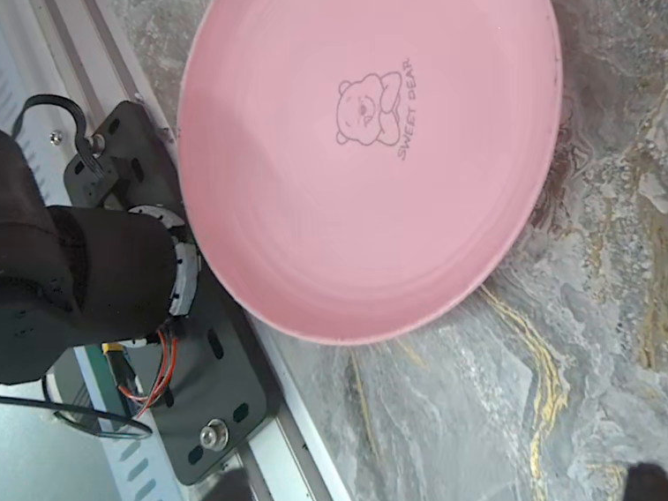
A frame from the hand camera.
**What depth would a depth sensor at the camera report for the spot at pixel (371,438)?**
About 286 millimetres

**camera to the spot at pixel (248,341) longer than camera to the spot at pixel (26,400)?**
No

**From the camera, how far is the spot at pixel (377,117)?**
About 286 millimetres

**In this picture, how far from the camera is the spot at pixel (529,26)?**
About 226 millimetres

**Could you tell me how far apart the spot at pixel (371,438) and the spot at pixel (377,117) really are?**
About 140 millimetres

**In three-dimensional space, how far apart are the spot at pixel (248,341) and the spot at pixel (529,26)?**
About 200 millimetres

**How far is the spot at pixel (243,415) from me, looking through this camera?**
About 323 millimetres

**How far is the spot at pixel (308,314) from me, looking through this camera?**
About 285 millimetres

